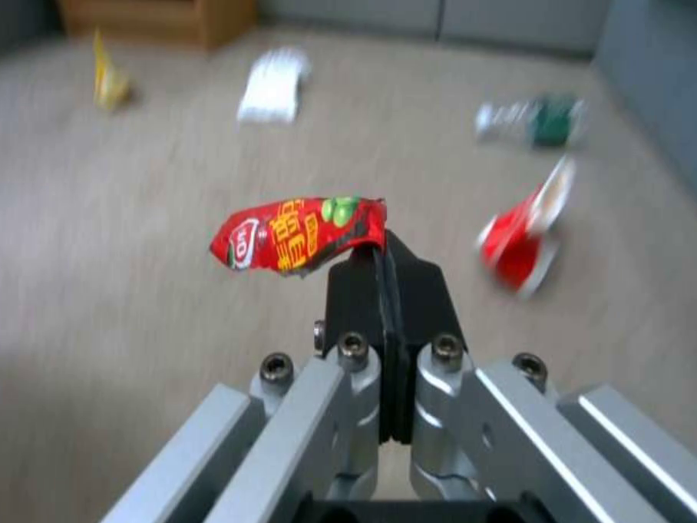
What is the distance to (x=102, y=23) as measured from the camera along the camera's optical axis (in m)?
0.946

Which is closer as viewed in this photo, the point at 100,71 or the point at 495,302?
the point at 495,302

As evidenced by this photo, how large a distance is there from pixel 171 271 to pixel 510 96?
67.9 cm

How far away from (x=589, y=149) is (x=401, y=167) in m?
0.318

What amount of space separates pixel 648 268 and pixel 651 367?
0.125m

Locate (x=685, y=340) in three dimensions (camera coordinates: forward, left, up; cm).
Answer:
(33.6, -30.6, -5.4)

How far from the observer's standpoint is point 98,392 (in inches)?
11.51

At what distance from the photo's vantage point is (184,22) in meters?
0.906

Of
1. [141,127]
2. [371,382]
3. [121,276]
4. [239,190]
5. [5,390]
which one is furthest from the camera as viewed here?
[141,127]

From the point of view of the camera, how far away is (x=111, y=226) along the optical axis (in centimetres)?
43.9

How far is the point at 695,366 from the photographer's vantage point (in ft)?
1.039

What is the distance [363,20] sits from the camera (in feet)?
3.612

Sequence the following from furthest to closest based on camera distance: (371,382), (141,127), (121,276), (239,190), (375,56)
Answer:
1. (375,56)
2. (141,127)
3. (239,190)
4. (121,276)
5. (371,382)

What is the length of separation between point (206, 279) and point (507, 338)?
0.291 m

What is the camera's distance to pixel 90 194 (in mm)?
485

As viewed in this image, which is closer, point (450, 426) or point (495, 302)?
point (450, 426)

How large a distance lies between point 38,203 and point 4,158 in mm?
146

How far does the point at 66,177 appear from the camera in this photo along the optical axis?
51.2cm

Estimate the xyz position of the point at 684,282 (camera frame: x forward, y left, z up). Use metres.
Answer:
(0.387, -0.351, -0.016)

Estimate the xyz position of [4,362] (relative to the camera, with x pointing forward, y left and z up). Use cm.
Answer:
(31.2, 28.5, -6.3)

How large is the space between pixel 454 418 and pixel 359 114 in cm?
63.0

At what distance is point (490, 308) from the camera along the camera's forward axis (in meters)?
0.360
